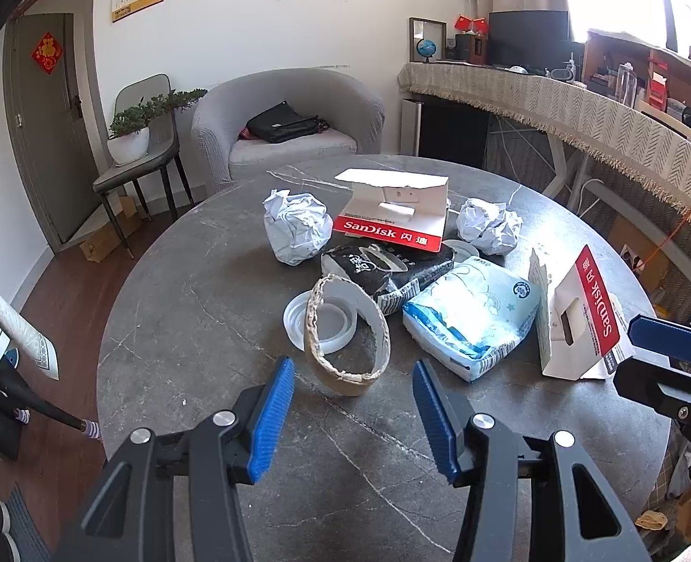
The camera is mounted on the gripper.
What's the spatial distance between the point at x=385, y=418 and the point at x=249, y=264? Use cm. 14.9 cm
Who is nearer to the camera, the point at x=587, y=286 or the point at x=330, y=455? the point at x=330, y=455
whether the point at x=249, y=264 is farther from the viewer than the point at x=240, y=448 yes
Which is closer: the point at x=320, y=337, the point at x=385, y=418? the point at x=385, y=418
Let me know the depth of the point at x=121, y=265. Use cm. 113.0 cm
